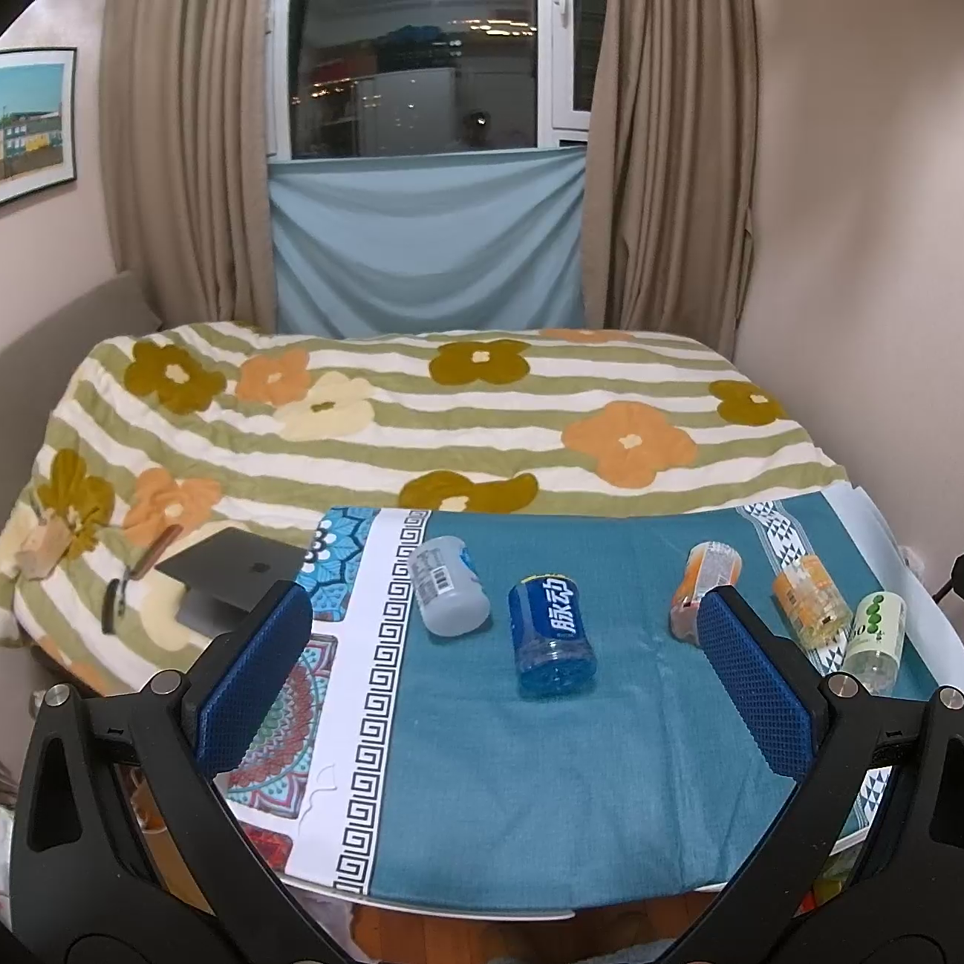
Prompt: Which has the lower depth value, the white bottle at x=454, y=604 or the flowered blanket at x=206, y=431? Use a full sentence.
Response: Weighing the white bottle at x=454, y=604 against the flowered blanket at x=206, y=431 for camera distance, the nearer is the white bottle.

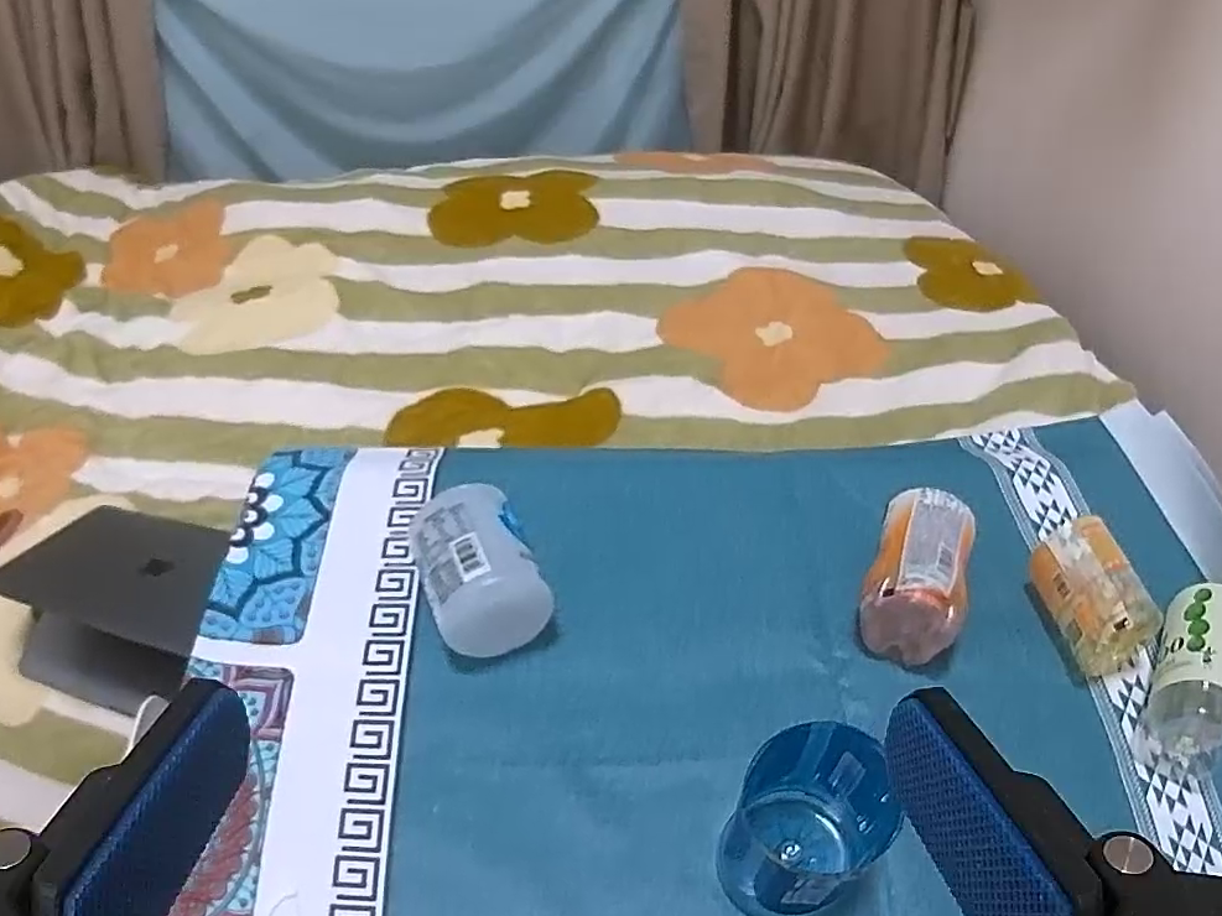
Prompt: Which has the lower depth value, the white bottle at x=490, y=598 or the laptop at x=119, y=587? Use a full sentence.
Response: Weighing the white bottle at x=490, y=598 against the laptop at x=119, y=587 for camera distance, the nearer is the white bottle.

